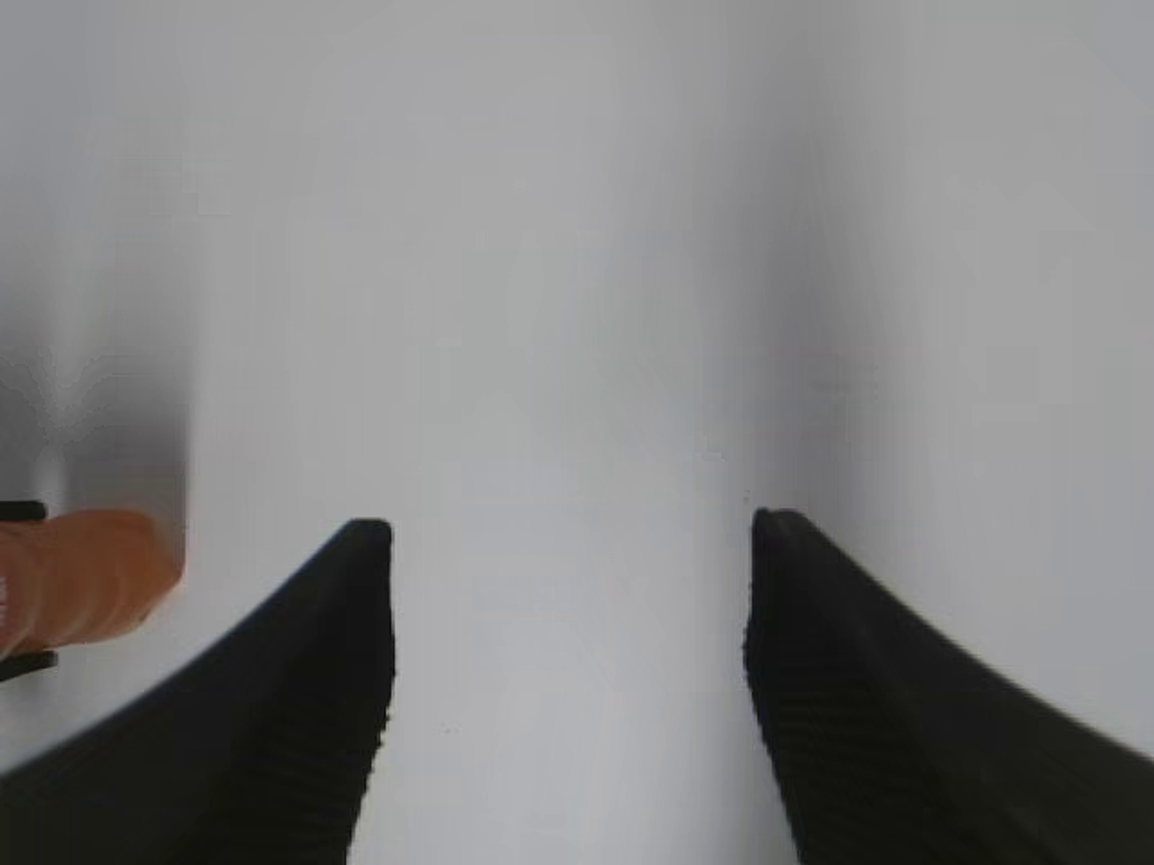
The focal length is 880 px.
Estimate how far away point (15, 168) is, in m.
0.45
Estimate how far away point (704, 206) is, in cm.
42.0
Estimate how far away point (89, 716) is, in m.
0.43
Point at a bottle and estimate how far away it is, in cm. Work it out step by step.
Pixel: (85, 575)
Edges: (74, 512), (94, 640)
Apparent size = sqrt((94 - 74)**2 + (640 - 512)**2) = 130 px
True size ~ 6.0 cm
Distance = focal length * true size / apparent size = 880 * 6.0 / 130 = 40.6 cm
